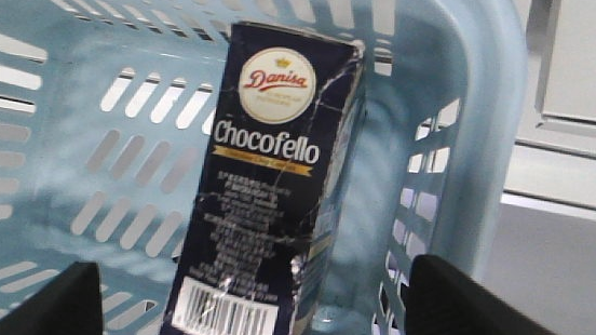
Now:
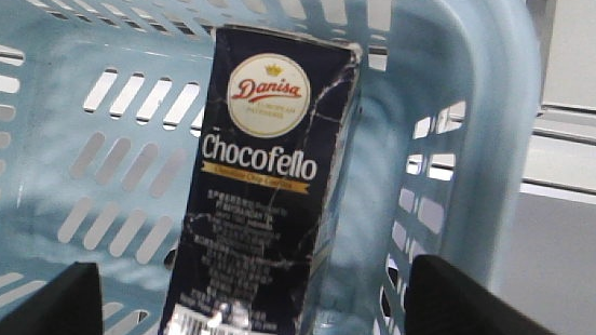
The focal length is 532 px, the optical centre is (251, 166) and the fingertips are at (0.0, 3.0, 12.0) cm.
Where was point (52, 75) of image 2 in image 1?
[72, 73]
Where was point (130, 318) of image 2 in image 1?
[138, 306]
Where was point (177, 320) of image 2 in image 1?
[186, 291]
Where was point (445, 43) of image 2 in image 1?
[444, 47]
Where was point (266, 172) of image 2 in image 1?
[272, 155]
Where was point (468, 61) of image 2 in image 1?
[463, 63]
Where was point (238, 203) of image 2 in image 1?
[245, 183]
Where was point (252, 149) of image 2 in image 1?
[260, 134]
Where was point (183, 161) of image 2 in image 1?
[193, 159]
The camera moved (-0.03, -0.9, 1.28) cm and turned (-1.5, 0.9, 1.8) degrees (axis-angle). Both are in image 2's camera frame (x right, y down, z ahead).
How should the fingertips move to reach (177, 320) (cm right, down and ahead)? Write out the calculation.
Same point in image 1: (186, 291)
Lens distortion: small
With the camera's turn undone = (186, 291) rotated by (1.5, -0.9, -1.8) degrees = (182, 279)
Parallax in y = 279 − 320 = -41 px
Pixels from centre = 279 − 166 = 113 px
Depth = (focal length × move down − pixels from centre × move ahead) ÷ parallax = (532 × (-0.9) − 113 × 1.28) ÷ (-41) = (-478.8 − 144.64) ÷ (-41) = -623.44 ÷ (-41) = 15.2 cm
Right of the camera = (x − centre x) × depth ÷ focal length = (177 − 251) × 15.2 ÷ 532 = -2.1 cm
Down from the camera = (y − centre y) × depth ÷ focal length = (320 − 166) × 15.2 ÷ 532 = 4.4 cm
Offset = (right, down, depth) − fingertips = (-2.1, 4.4, 15.2) − (0.0, 3.0, 12.0) = (-2.1, 1.4, 3.2) cm
Between the fingers? no
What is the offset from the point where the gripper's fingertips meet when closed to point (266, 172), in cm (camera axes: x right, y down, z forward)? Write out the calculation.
Same point in image 1: (272, 155)
Lens distortion: small
With the camera's turn undone = (272, 155) rotated by (1.5, -0.9, -1.8) degrees = (263, 141)
Parallax in y = 141 − 172 = -31 px
Pixels from centre = 141 − 166 = -25 px
Depth = (focal length × move down − pixels from centre × move ahead) ÷ parallax = (532 × (-0.9) − (-25) × 1.28) ÷ (-31) = (-478.8 − (-32)) ÷ (-31) = -446.8 ÷ (-31) = 14.4 cm
Right of the camera = (x − centre x) × depth ÷ focal length = (266 − 251) × 14.4 ÷ 532 = 0.4 cm
Down from the camera = (y − centre y) × depth ÷ focal length = (172 − 166) × 14.4 ÷ 532 = 0.2 cm
Offset = (right, down, depth) − fingertips = (0.4, 0.2, 14.4) − (0.0, 3.0, 12.0) = (0.4, -2.8, 2.4) cm
Between the fingers? no
